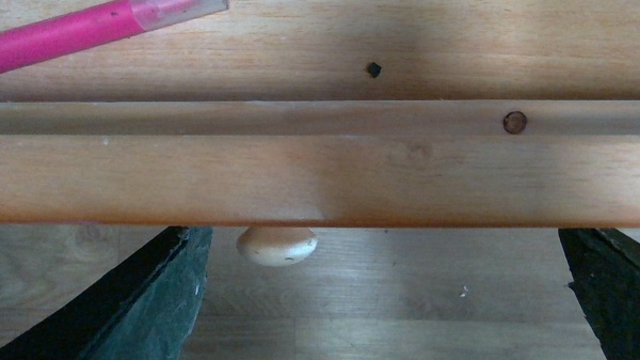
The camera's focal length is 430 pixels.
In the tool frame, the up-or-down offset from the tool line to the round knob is 1 inch down.
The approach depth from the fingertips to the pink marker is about 3 inches.
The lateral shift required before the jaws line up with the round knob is 1 inch left.
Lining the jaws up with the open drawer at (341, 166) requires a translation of 0 inches left and 1 inch up.
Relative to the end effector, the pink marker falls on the left.
